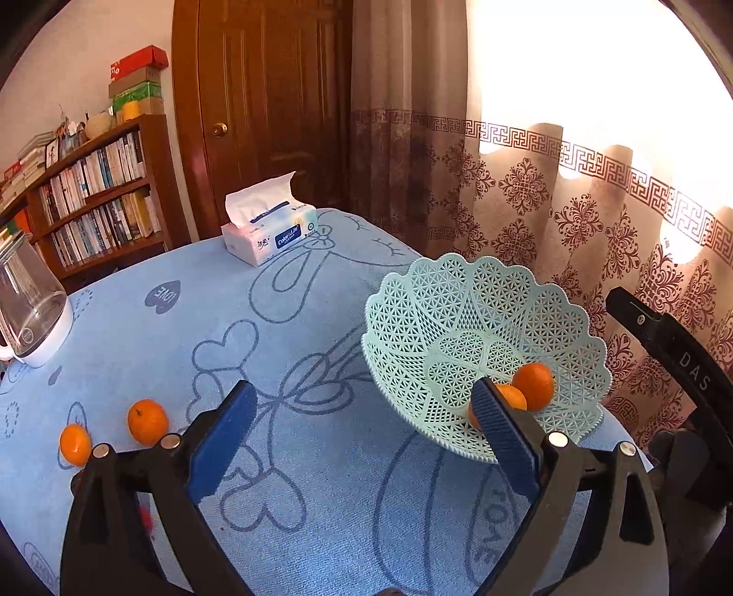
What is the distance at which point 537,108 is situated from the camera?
438mm

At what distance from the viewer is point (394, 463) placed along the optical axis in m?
0.175

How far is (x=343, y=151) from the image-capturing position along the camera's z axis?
1.197 metres

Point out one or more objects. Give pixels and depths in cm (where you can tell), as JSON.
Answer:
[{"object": "lattice basket", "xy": [481, 321], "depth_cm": 27.7}, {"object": "blue tablecloth", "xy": [321, 482], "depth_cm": 16.4}, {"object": "glass kettle", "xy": [30, 307]}, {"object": "tissue pack", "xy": [268, 234], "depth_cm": 36.8}]

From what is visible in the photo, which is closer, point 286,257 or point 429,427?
point 429,427

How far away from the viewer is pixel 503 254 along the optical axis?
0.687 meters

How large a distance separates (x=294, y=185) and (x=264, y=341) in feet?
3.781

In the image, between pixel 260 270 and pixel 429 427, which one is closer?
pixel 429 427

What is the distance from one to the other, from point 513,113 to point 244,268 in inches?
25.56

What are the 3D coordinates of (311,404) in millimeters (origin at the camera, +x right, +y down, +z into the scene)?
(-42, 82, 214)

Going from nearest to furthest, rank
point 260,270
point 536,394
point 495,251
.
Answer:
point 536,394, point 260,270, point 495,251

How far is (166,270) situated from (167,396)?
257 mm

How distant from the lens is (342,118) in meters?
1.102

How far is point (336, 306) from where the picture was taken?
1.002 ft

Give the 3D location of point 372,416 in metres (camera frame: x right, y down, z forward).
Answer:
(0.006, 0.088, 0.207)

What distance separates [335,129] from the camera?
1.125m

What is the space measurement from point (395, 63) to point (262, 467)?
1.021 metres

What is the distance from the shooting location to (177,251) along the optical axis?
0.417m
